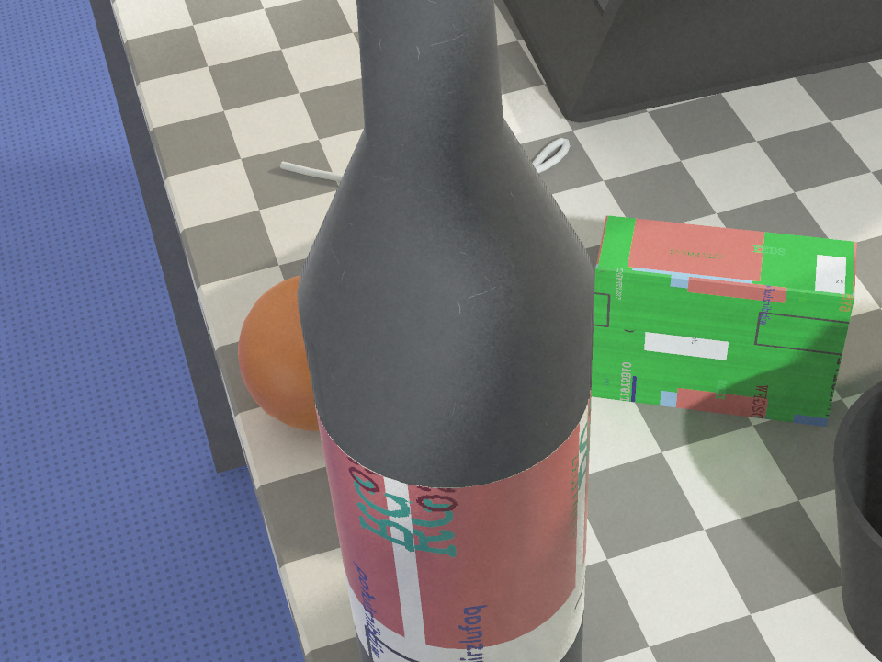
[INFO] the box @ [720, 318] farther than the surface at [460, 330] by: 7.8 inches.
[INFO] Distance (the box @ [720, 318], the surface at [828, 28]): 7.8 inches.
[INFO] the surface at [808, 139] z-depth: 27.2 inches.
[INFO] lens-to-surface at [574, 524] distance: 16.6 inches.
